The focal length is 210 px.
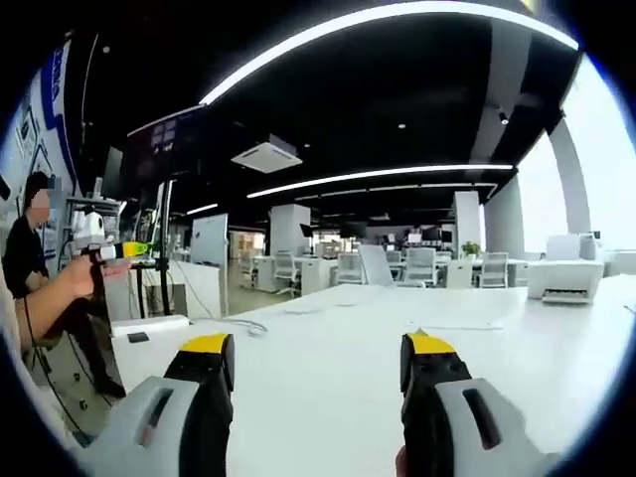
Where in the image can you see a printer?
[561,281]

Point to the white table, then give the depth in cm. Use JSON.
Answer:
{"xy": [337, 388], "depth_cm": 25.3}

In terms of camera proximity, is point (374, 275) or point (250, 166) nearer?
point (374, 275)

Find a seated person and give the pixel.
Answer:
(31, 247)

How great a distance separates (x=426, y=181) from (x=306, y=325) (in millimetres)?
5035

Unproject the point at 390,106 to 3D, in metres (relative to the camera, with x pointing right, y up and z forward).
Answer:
(0.963, 1.793, 2.232)

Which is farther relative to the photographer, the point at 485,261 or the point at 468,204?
the point at 468,204

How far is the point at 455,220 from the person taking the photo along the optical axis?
4592 mm

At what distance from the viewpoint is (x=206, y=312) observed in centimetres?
180.9

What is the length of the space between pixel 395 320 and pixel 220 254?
2228 mm

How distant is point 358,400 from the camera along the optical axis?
21.8cm

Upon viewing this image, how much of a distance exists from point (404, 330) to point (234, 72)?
7.549ft

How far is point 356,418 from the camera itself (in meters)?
0.18

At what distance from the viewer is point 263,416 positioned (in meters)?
0.18

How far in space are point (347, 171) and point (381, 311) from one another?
14.135 ft

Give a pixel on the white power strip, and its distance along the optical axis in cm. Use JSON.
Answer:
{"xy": [149, 326], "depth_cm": 35.1}

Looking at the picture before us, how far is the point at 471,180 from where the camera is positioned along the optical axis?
4058 mm

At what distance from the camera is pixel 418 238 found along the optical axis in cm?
486.3

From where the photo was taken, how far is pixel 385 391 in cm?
23.5

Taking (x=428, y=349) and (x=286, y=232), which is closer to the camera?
(x=428, y=349)

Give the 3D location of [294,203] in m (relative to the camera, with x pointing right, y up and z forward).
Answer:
(-0.552, 0.934, 4.982)
